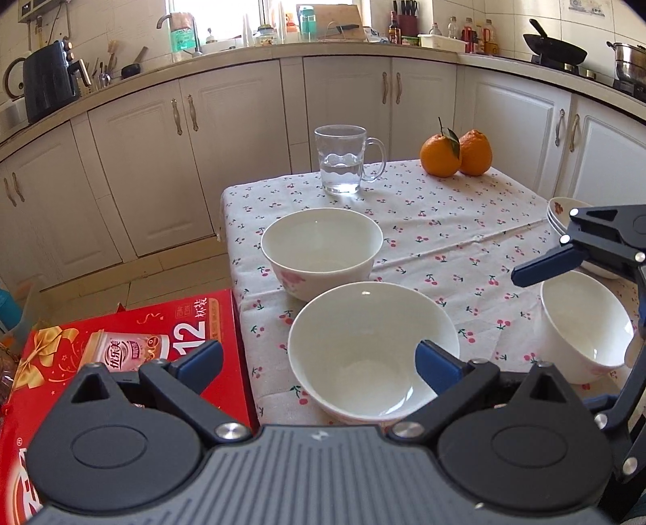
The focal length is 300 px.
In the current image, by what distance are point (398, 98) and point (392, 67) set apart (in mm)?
146

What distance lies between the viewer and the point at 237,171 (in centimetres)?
109.7

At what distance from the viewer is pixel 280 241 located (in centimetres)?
28.7

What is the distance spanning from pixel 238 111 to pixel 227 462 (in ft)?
3.722

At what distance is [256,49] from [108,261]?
106.0 cm

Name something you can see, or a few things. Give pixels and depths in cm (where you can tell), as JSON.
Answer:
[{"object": "water mug", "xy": [343, 160]}, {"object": "red box", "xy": [121, 355], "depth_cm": 26.2}]

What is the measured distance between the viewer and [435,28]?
3.543 ft

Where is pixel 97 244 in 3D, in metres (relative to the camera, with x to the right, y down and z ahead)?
(-0.956, -0.116, 1.031)

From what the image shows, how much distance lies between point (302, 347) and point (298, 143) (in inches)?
42.43

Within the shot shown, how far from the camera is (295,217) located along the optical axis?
0.990ft

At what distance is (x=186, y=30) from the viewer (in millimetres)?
920

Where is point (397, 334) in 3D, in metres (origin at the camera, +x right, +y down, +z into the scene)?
(0.058, 0.047, 0.218)

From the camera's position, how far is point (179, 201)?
3.546ft

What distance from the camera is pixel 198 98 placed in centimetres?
87.2

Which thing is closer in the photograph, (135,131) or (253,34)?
(135,131)

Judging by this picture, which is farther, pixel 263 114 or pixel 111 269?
pixel 111 269

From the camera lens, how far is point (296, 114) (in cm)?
103.2

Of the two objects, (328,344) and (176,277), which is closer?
(328,344)
